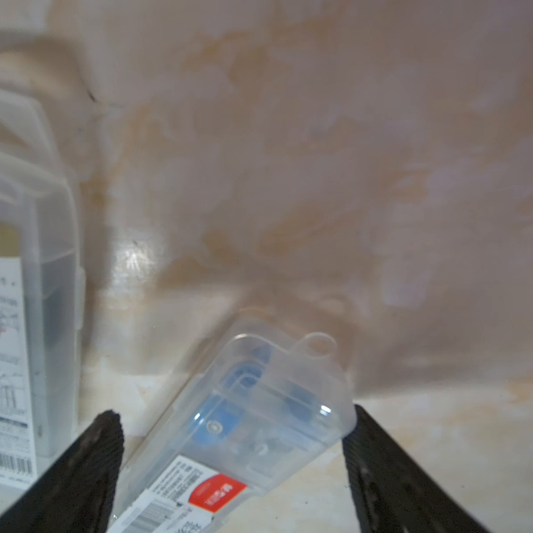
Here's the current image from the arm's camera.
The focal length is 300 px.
<question>Give me the in-plane correction for aiming the gripper at the red label near <220, 489>. Give it in mm. Tell me briefly.</question>
<answer>Shift 4 millimeters left and 21 millimeters down.</answer>
